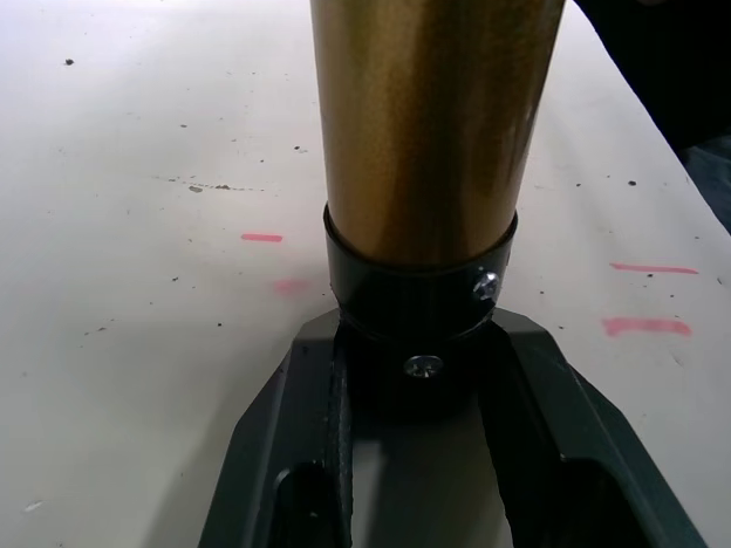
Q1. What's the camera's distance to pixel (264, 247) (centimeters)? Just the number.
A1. 11.8

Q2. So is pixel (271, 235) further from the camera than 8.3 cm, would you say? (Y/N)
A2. Y.

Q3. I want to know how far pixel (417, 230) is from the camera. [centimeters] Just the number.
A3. 6.0

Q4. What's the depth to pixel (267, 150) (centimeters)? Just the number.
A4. 14.8

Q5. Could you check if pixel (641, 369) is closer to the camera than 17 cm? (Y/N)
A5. Y.

